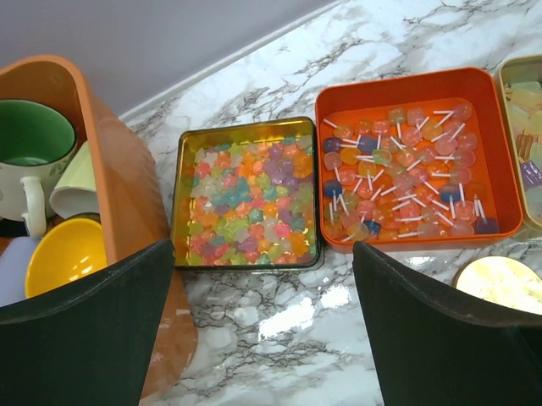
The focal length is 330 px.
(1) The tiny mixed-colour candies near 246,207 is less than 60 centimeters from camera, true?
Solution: yes
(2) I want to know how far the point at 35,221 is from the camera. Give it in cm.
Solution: roughly 34.7 centimeters
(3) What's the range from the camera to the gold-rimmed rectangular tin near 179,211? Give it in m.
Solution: roughly 0.409 meters
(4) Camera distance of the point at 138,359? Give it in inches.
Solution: roughly 4.6 inches
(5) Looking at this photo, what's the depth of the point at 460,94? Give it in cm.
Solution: roughly 38.1 centimeters
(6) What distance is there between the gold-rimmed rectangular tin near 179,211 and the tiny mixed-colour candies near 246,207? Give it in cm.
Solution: roughly 8.2 centimeters
